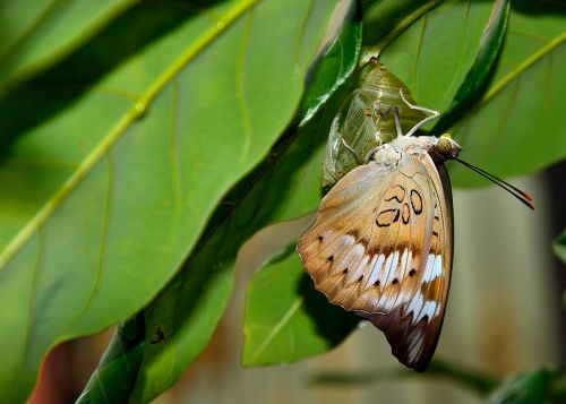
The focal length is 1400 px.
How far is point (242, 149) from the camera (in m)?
0.183
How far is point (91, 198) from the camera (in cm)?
17.9
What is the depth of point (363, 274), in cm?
22.4
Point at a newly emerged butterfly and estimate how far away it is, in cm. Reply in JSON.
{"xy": [392, 240], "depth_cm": 22.6}
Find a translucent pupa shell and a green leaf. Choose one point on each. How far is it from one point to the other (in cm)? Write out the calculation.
Translucent pupa shell: pixel (367, 121), depth ≈ 23.1 cm
Green leaf: pixel (221, 248), depth ≈ 20.6 cm
Difference in the image plane ≈ 3.1 cm
Depth difference = 23.1 - 20.6 = 2.5 cm
Distance = sqrt(difference in the image plane^2 + depth difference^2) = sqrt(3.1^2 + 2.5^2) = 4.0 cm
